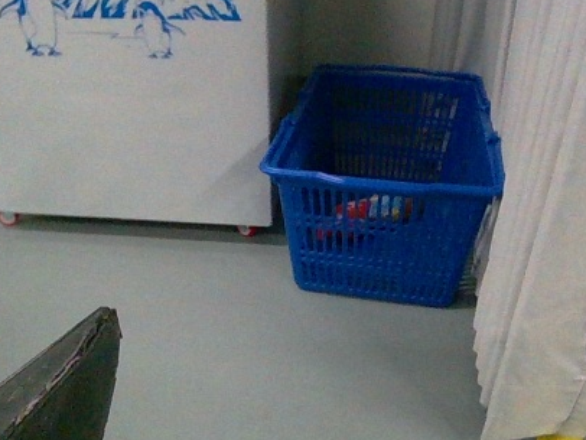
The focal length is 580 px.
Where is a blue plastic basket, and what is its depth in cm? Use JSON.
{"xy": [357, 220], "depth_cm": 82.2}
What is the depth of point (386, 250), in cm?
84.5
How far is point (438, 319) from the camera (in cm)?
87.1
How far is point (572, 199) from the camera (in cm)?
47.8
